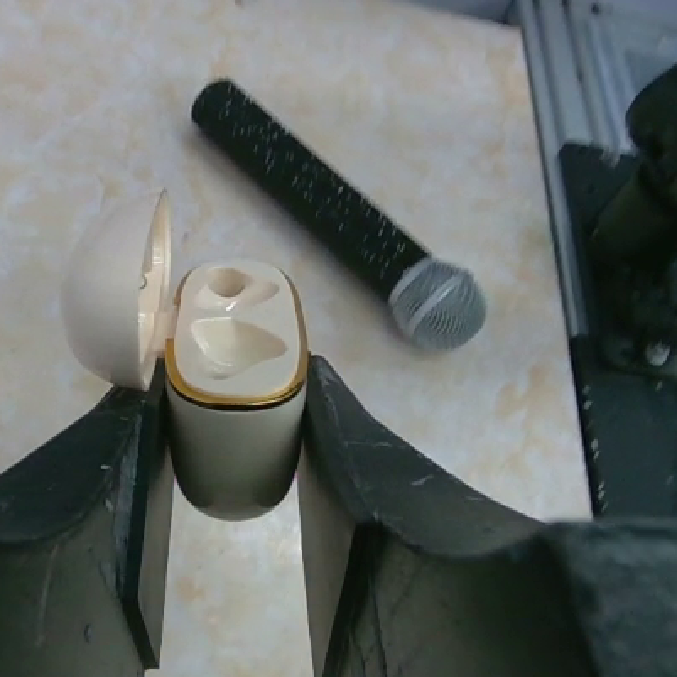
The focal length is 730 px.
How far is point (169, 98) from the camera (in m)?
0.524
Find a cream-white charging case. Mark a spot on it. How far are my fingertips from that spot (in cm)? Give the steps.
Where the fingertips would meet: at (232, 375), depth ≈ 14.9 cm
Cream-white charging case: at (223, 330), depth ≈ 12.0 cm
Forward = object depth - fingertip depth = 12.0 - 14.9 = -2.9 cm
Right of the fingertips ≈ -0.2 cm
Down from the fingertips ≈ -1.1 cm
Straight-line distance = √(forward² + right² + down²) = √((-2.9)² + (-0.2)² + (-1.1)²) = 3.1 cm
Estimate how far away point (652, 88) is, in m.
0.415
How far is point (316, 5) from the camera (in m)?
0.620
